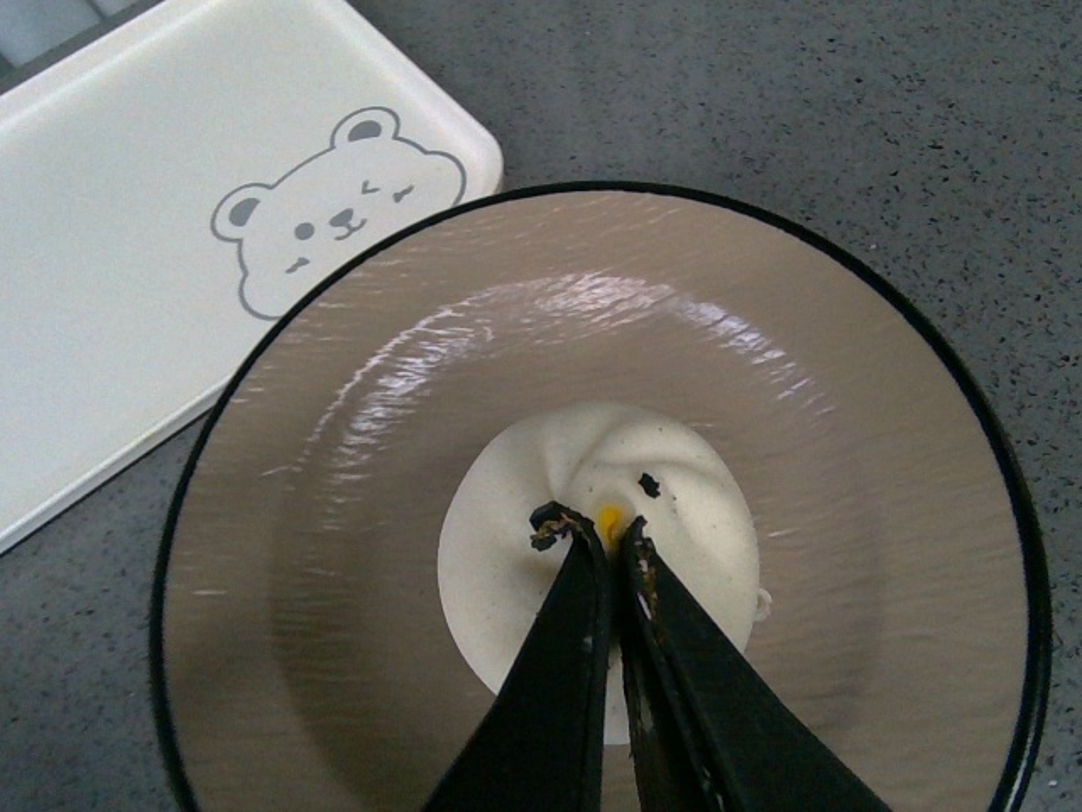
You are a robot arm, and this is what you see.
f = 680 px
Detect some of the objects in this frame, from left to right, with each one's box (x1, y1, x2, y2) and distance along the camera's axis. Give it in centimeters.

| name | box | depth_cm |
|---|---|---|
| white bear tray | [0, 0, 502, 551] | 33.1 |
| brown glass plate | [152, 184, 1050, 812] | 17.9 |
| white round dough | [438, 401, 759, 744] | 10.7 |

